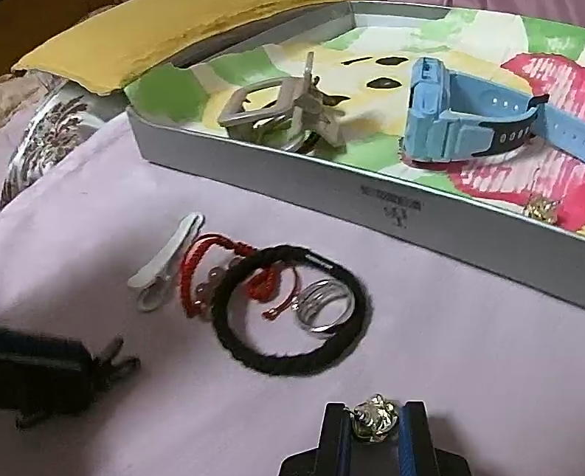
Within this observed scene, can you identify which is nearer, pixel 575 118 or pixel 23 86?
pixel 575 118

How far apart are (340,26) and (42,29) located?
2327 millimetres

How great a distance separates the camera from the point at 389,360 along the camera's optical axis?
136 mm

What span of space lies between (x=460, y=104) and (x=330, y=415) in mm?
177

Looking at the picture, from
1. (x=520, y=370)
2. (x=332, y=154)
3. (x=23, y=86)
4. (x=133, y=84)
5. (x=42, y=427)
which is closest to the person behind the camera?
(x=520, y=370)

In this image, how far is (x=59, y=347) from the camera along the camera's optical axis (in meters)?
0.138

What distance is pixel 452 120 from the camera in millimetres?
177

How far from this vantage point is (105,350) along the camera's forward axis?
160 millimetres

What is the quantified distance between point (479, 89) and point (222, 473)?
0.673 ft

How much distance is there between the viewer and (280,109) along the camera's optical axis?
19.8cm

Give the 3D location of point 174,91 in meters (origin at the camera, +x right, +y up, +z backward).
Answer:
(-0.077, 0.095, -0.275)

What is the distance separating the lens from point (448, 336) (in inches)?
5.43

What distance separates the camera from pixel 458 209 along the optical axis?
137 mm

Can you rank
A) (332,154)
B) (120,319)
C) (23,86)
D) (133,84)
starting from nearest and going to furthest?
(120,319), (332,154), (133,84), (23,86)

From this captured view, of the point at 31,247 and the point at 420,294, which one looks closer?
the point at 420,294

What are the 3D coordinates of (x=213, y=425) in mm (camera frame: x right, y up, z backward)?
(-26, -57, -131)

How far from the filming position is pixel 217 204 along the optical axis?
0.217m

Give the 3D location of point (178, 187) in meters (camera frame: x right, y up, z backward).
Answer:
(-0.061, 0.028, -0.238)

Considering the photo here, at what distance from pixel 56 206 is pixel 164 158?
8.3cm

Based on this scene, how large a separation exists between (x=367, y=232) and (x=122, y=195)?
146 mm

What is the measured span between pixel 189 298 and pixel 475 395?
0.345ft

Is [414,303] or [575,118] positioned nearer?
[414,303]

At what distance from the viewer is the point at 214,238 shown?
176 mm
